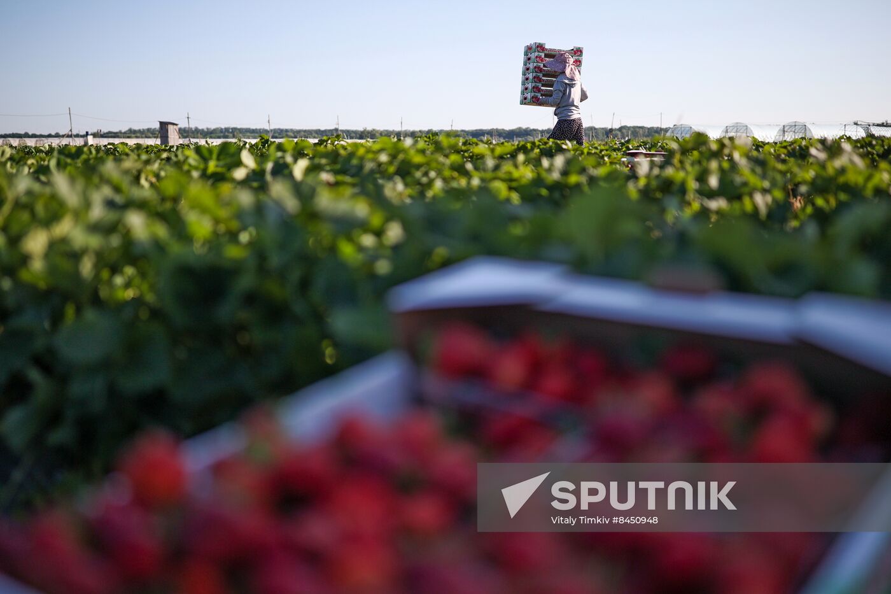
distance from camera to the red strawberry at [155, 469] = 61.9 cm
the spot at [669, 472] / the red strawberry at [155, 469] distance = 30.7 cm
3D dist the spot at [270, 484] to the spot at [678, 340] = 33.6 cm
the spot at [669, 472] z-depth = 67.0 cm
